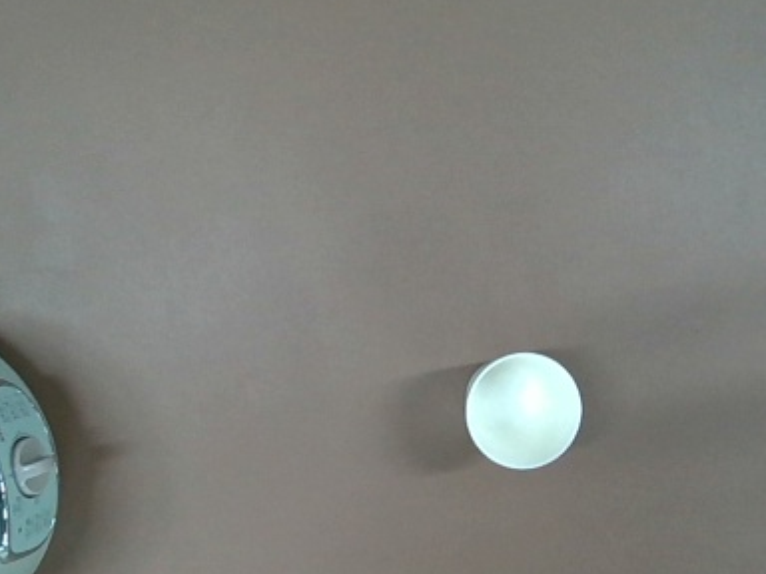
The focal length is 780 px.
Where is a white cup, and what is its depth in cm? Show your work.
Pixel: (523, 409)
Edges: (465, 411), (581, 411)
Span in pixels = 581 - 465 = 116 px
Physical span ≈ 7.6 cm
Depth = focal length × physical span / span in pixels = 780 × 7.6 / 116 = 51.1 cm
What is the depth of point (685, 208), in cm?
57.6
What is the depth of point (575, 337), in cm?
58.9
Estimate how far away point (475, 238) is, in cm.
57.9
